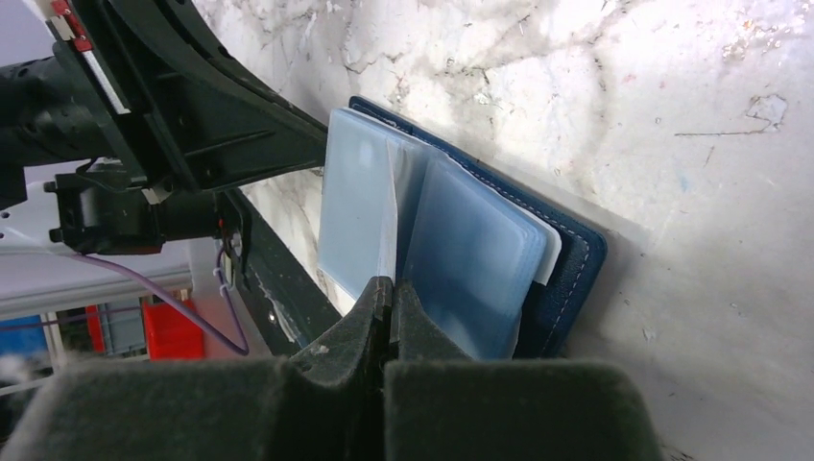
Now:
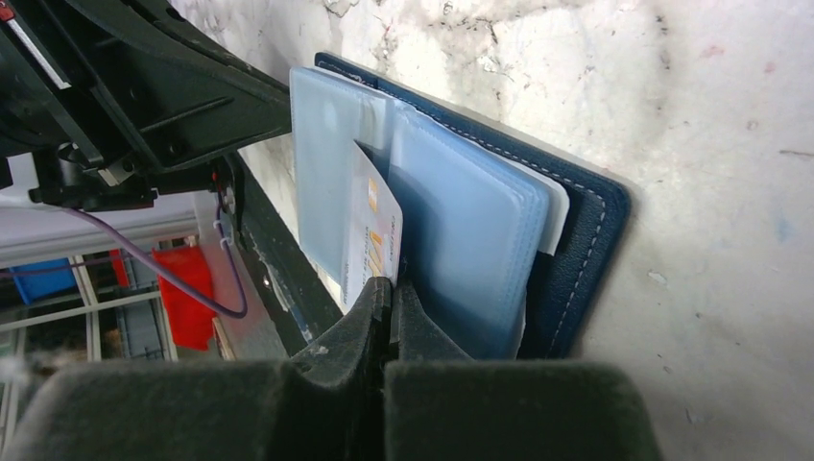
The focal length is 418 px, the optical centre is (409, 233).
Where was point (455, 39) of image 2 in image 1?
[456, 83]
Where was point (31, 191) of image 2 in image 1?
[51, 231]
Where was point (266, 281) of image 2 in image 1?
[271, 317]
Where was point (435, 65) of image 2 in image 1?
[440, 103]
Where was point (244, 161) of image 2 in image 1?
[253, 206]
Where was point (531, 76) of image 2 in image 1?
[514, 104]
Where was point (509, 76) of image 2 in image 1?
[498, 105]
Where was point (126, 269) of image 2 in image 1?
[102, 330]
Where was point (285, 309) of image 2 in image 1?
[291, 340]
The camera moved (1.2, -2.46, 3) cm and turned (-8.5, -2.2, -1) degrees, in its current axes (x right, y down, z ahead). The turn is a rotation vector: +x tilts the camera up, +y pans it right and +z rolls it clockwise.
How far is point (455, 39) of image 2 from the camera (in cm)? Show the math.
Same point in image 1: (456, 83)
Lens distortion: small
Corrected for the turn = (456, 83) rotated by (8.5, 2.2, 1) degrees = (480, 8)
Shift in y = 8 - 39 = -31 px
Pixels from centre = 8 - 233 = -225 px
Depth = (focal length * move down - pixels from centre * move ahead) / shift = (418 * (-2.46) - (-225) * 3) / (-31) = (-1028.28 - (-675)) / (-31) = -353.28 / (-31) = 11.4 cm
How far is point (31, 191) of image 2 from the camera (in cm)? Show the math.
Same point in image 1: (51, 231)
Lens distortion: small
Corrected for the turn = (51, 231) rotated by (8.5, 2.2, 1) degrees = (74, 163)
Shift in x = 74 - 31 = 43 px
Pixels from centre = 74 - 409 = -335 px
Depth = (focal length * move right - pixels from centre * move ahead) / shift = (418 * 1.2 - (-335) * 3) / 43 = (501.6 - (-1005)) / 43 = 1506.6 / 43 = 35.0 cm
